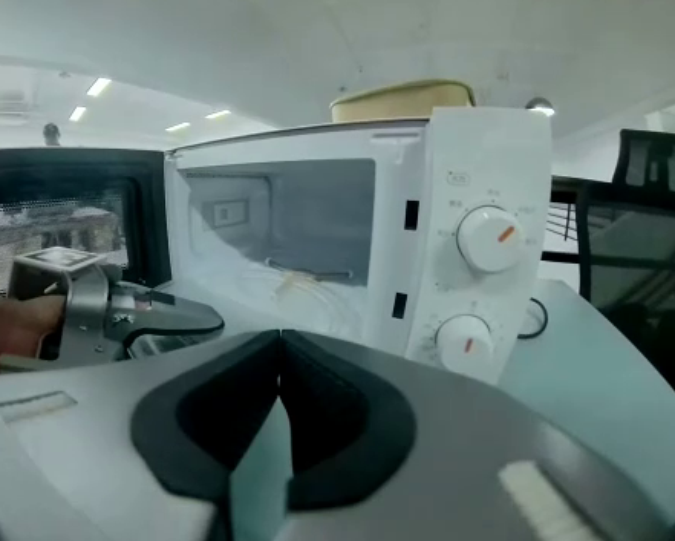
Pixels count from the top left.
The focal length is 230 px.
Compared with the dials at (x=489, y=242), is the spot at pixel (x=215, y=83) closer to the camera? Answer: no
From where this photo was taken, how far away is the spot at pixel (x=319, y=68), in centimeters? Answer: 284.7 centimeters
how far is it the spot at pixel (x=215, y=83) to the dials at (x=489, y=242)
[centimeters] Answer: 384.0 centimeters
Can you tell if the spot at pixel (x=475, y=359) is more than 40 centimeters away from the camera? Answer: no
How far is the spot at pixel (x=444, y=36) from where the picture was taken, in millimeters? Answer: 2167 millimeters
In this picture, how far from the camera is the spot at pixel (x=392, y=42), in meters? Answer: 2.369 meters
